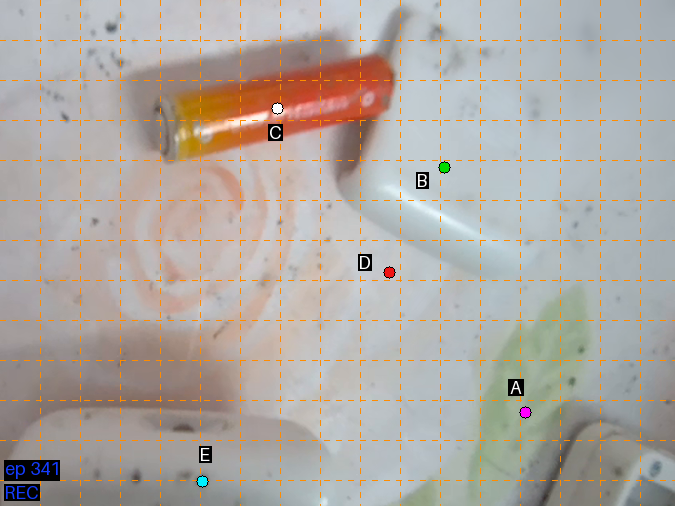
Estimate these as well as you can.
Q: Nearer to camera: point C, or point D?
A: point C
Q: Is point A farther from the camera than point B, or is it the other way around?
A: point A
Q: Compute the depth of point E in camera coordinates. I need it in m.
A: 0.074
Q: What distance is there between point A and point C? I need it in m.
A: 0.096
